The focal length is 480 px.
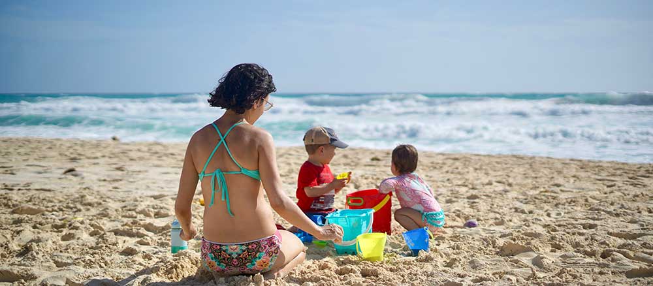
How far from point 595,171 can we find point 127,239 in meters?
6.70

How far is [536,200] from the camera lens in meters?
5.43

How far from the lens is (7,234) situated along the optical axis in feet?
12.7

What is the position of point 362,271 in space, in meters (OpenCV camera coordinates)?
(0.23, 0.83, 3.10)

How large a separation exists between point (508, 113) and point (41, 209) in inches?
673

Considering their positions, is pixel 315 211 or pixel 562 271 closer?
pixel 562 271

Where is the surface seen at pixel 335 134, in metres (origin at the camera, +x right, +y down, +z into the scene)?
(0.07, -0.07, 3.91)

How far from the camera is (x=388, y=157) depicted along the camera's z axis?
30.9ft

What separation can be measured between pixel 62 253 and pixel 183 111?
69.6 ft

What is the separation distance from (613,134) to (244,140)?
1198 centimetres

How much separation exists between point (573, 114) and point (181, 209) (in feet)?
56.0

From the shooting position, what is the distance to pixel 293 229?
3.88 metres

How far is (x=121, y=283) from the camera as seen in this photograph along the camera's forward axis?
2.92 meters

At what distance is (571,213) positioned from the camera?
4730mm

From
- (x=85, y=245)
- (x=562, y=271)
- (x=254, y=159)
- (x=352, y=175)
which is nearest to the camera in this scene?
(x=254, y=159)

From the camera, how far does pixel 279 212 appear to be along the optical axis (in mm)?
2555

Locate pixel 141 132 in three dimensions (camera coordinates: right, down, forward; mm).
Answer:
(-5975, -348, 15477)

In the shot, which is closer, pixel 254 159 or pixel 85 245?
pixel 254 159

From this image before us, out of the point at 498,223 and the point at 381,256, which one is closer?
the point at 381,256

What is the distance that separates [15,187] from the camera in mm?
5688

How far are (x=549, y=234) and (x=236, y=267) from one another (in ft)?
8.61

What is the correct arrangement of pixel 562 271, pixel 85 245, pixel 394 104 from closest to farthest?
pixel 562 271 → pixel 85 245 → pixel 394 104

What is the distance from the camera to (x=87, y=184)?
605 cm
